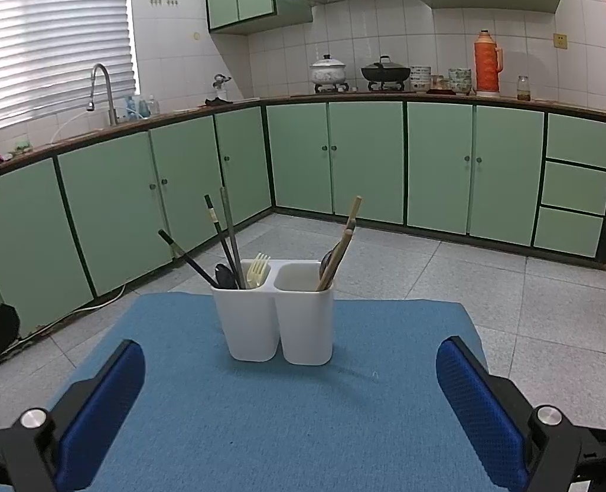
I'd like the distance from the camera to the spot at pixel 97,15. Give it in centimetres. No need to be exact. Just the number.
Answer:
156
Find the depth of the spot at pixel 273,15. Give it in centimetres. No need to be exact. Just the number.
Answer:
198
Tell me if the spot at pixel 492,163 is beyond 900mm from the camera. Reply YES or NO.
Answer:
YES
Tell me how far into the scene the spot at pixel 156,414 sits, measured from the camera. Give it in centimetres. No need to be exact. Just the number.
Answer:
38
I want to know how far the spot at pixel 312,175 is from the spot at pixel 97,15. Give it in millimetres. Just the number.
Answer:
1693
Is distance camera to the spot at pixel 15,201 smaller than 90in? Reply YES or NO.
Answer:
YES
